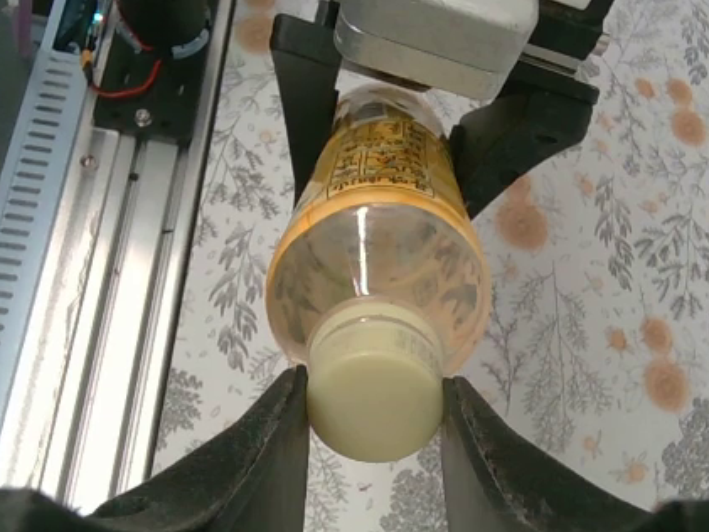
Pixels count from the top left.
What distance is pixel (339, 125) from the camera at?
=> 23.8 cm.
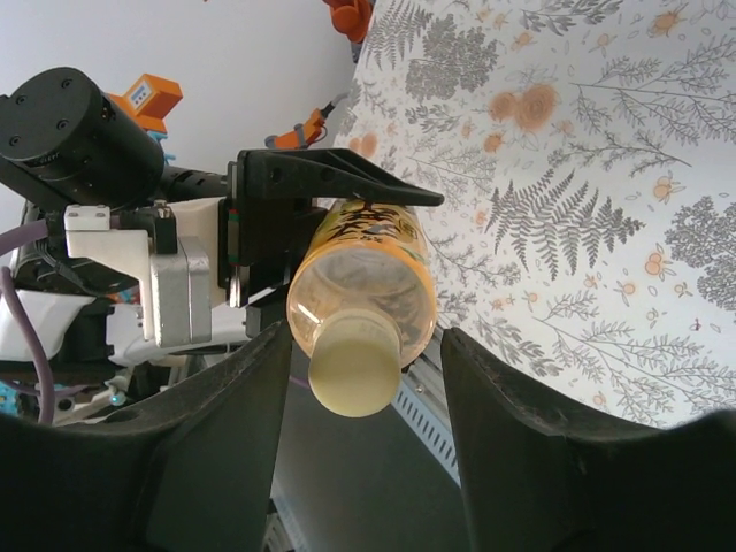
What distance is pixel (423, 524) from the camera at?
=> 53.1 cm.
